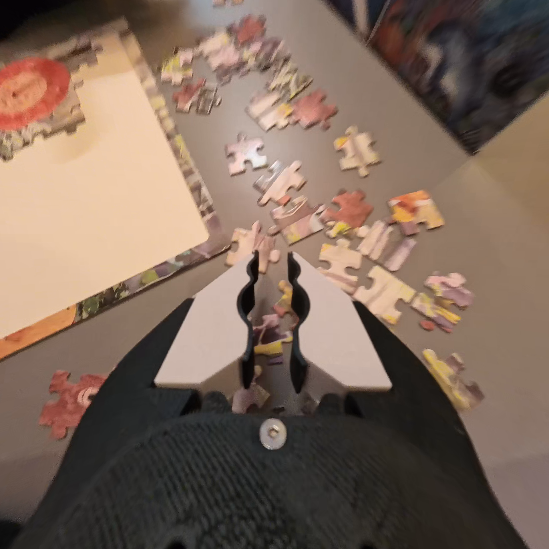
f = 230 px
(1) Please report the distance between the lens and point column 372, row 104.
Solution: 8.4 inches.
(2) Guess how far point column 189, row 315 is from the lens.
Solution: 3.4 inches.
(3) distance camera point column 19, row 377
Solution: 6.6 inches.
